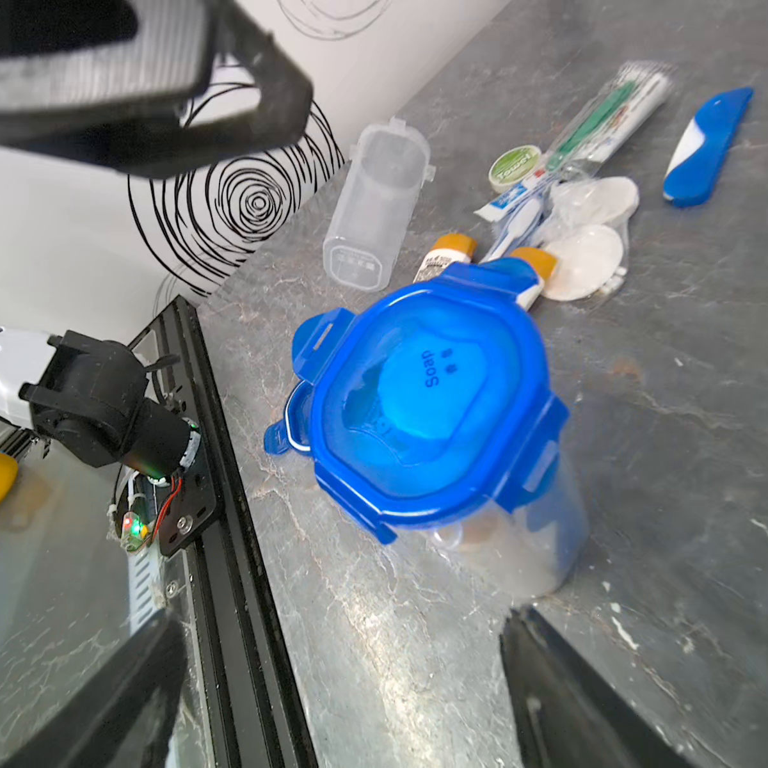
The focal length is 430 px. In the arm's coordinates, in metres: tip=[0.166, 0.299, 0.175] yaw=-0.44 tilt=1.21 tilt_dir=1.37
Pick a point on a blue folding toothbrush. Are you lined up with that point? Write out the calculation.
Blue folding toothbrush: pixel (702, 148)
Spot straight below the gripper: (528, 698)
Gap right in the picture ≈ 0.191 m
Gap up in the picture ≈ 0.284 m
Picture right, in the arm's axes = (cos(yaw), sin(yaw)) = (cos(-0.44), sin(-0.44)) = (0.905, -0.426)
Picture up, in the arm's axes = (-sin(yaw), cos(yaw)) = (0.426, 0.905)
Move = gap right × picture right + gap up × picture up = 0.191 × (0.905, -0.426) + 0.284 × (0.426, 0.905) = (0.294, 0.176) m
Target = tip + move = (0.166, 0.299) + (0.294, 0.176) = (0.460, 0.475) m
Distance to move = √(0.294² + 0.176²) = 0.343 m
Lined up (within 0.02 m)? 0.343 ≥ 0.02, so no
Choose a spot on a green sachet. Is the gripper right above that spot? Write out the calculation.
Green sachet: pixel (599, 119)
Spot straight below the gripper: (528, 698)
Gap right in the picture ≈ 0.149 m
Gap up in the picture ≈ 0.342 m
Picture right, in the arm's axes = (cos(yaw), sin(yaw)) = (cos(-0.44), sin(-0.44)) = (0.905, -0.426)
Picture up, in the arm's axes = (-sin(yaw), cos(yaw)) = (0.426, 0.905)
Move = gap right × picture right + gap up × picture up = 0.149 × (0.905, -0.426) + 0.342 × (0.426, 0.905) = (0.281, 0.246) m
Target = tip + move = (0.166, 0.299) + (0.281, 0.246) = (0.447, 0.545) m
Distance to move = √(0.281² + 0.246²) = 0.373 m
Lined up (within 0.02 m)? 0.373 ≥ 0.02, so no
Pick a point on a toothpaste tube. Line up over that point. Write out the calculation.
Toothpaste tube: pixel (514, 192)
Spot straight below the gripper: (528, 698)
Gap right in the picture ≈ 0.075 m, ignoring height (the point only appears left of the landing spot because of the viewpoint)
Gap up in the picture ≈ 0.313 m
Picture right, in the arm's axes = (cos(yaw), sin(yaw)) = (cos(-0.44), sin(-0.44)) = (0.905, -0.426)
Picture up, in the arm's axes = (-sin(yaw), cos(yaw)) = (0.426, 0.905)
Move = gap right × picture right + gap up × picture up = 0.075 × (0.905, -0.426) + 0.313 × (0.426, 0.905) = (0.201, 0.251) m
Target = tip + move = (0.166, 0.299) + (0.201, 0.251) = (0.367, 0.550) m
Distance to move = √(0.201² + 0.251²) = 0.322 m
Lined up already (within 0.02 m)? 0.322 ≥ 0.02, so no
